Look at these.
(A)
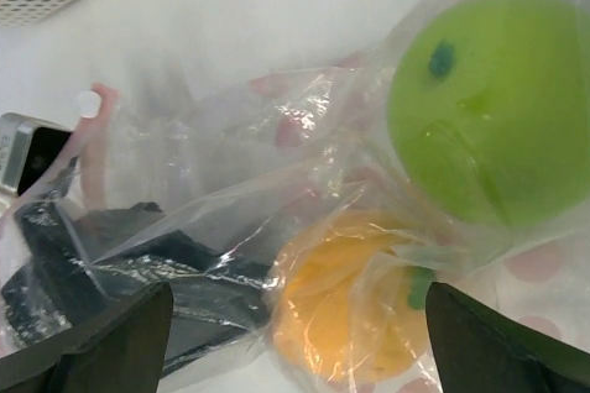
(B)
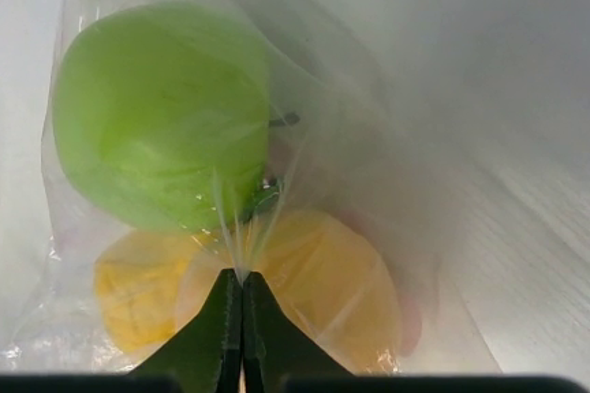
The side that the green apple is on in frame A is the right.
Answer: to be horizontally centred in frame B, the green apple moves right.
